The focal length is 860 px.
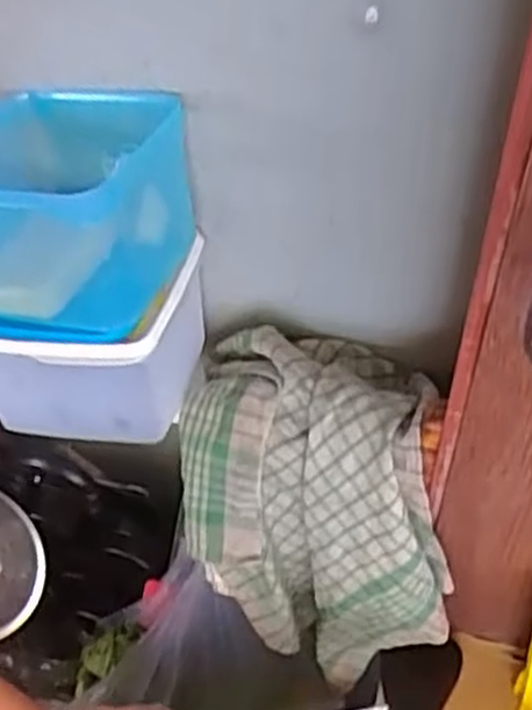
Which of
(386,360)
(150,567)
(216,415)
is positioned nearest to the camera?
(216,415)

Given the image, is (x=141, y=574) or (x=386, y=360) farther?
(x=141, y=574)

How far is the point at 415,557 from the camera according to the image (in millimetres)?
572

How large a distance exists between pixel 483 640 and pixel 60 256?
44.2 centimetres

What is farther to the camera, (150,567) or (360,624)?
(150,567)

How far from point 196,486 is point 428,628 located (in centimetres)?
19.6

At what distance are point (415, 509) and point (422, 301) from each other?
169 millimetres

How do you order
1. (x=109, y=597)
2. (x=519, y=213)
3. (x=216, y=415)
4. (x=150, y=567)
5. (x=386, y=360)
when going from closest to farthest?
1. (x=519, y=213)
2. (x=216, y=415)
3. (x=386, y=360)
4. (x=150, y=567)
5. (x=109, y=597)

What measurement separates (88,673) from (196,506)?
0.953 ft

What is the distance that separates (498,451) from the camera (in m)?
0.504

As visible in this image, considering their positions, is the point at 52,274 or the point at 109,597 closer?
the point at 52,274

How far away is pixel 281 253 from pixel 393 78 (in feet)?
0.550

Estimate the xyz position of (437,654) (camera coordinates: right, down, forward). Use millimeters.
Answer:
(134, 233, 654)

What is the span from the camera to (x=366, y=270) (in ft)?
2.082

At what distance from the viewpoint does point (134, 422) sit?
56.7 centimetres

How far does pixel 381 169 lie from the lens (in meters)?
0.566

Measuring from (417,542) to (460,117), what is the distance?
0.888ft

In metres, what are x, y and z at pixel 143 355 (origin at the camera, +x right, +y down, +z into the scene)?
(-0.073, 0.000, 0.514)

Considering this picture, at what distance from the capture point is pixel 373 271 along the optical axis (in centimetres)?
63.5

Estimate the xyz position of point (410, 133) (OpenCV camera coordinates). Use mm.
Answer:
(89, -135, 540)

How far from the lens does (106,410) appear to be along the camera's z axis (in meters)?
0.567

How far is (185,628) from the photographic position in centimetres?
73.2

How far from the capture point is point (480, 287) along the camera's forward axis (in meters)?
0.422
